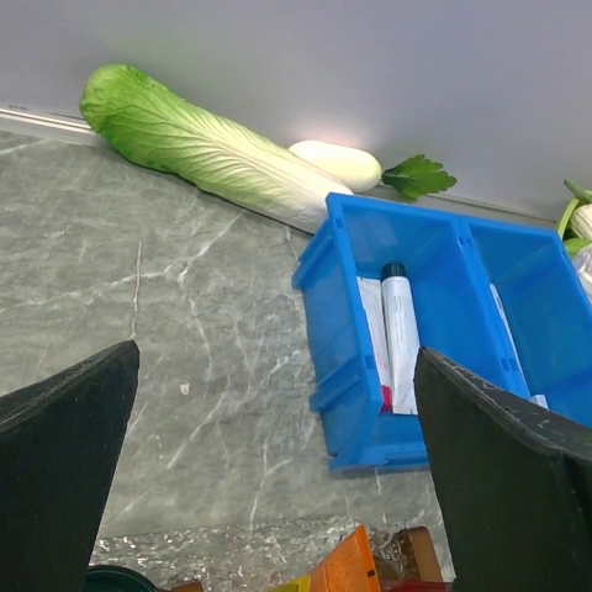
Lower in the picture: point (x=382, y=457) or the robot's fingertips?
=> point (x=382, y=457)
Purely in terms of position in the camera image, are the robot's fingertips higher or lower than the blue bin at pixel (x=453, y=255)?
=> lower
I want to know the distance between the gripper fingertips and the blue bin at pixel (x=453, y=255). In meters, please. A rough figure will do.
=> 0.39 m
